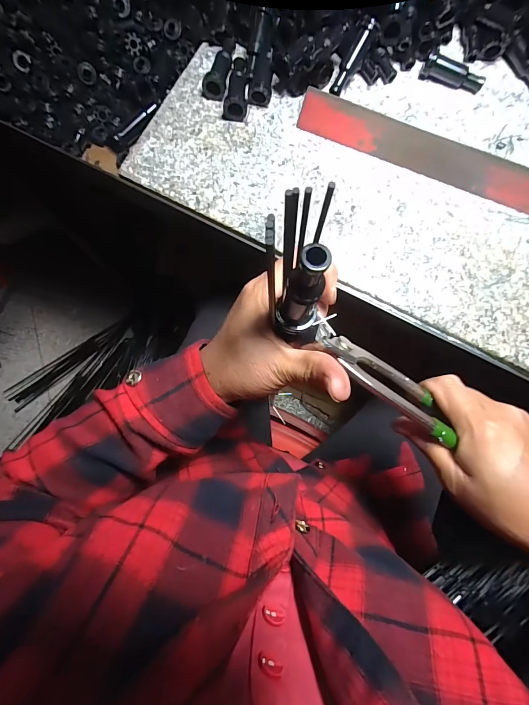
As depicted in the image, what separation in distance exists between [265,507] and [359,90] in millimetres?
430

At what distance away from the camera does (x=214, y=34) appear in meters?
0.371

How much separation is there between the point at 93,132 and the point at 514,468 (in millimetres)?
488

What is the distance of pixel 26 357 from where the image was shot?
1.144 metres

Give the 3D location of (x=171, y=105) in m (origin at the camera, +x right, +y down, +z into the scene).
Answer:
(-0.099, -0.266, 0.368)

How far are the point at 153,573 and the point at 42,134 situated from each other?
1.442 ft

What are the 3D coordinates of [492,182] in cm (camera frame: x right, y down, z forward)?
(22.8, -17.0, 34.3)

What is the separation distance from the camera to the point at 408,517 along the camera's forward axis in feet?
1.445

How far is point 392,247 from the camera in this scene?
34.1cm

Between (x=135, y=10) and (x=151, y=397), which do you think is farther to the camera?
(x=135, y=10)

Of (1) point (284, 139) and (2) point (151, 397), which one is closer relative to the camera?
(2) point (151, 397)

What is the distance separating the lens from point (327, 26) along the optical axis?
34.4 cm

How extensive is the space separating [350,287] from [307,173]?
0.129 metres

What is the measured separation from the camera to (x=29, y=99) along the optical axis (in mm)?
372

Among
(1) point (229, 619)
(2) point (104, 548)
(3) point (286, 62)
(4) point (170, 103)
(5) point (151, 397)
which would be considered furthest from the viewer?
(4) point (170, 103)

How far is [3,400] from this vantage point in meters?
1.121

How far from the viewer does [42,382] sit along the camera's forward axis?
112.4 centimetres

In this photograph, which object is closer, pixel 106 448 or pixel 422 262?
pixel 106 448

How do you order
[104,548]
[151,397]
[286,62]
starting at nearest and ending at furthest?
[104,548] < [151,397] < [286,62]

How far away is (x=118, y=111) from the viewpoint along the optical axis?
37.0cm

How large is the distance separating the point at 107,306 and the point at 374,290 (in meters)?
1.038

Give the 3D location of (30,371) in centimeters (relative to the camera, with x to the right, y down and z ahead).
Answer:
(-77.7, 6.2, 113.7)

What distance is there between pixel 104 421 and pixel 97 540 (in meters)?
0.095
